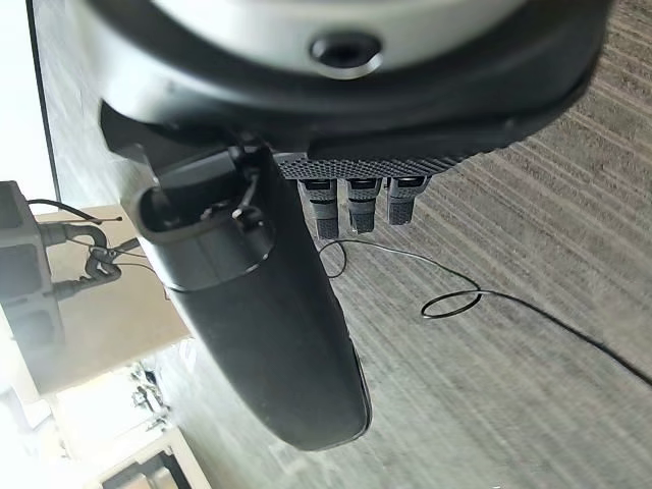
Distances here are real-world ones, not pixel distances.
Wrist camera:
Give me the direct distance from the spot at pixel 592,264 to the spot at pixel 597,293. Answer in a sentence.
The vector from the spot at pixel 592,264 to the spot at pixel 597,293 has a length of 4.9 cm.

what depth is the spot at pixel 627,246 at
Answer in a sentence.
The estimated depth of the spot at pixel 627,246 from the camera is 44.9 cm.

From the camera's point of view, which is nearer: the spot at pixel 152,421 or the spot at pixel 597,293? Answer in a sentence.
Out of the spot at pixel 152,421 and the spot at pixel 597,293, closest to the camera is the spot at pixel 597,293.

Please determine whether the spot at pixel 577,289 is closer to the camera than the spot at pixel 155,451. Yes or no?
Yes.

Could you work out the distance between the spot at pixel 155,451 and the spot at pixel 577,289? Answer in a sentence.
The straight-line distance between the spot at pixel 155,451 and the spot at pixel 577,289 is 247.4 cm.

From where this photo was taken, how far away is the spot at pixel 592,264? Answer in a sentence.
The spot at pixel 592,264 has a depth from the camera of 48.1 cm.

